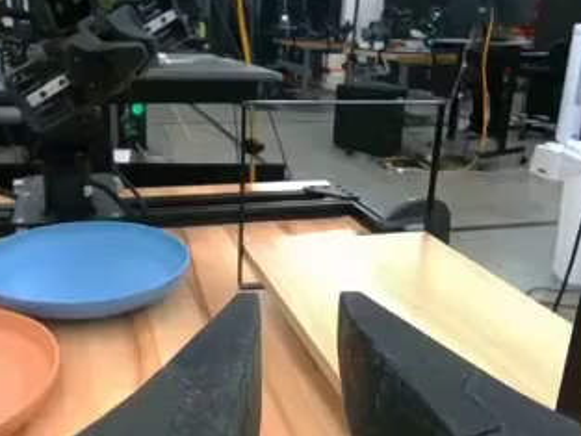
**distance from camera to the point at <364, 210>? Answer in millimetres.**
785 mm

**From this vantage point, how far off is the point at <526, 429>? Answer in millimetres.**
63 mm

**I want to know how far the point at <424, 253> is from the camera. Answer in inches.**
22.8 in

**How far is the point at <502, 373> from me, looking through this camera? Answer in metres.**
0.392 m

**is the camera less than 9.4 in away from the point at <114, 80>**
no

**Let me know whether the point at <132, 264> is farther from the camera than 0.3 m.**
yes

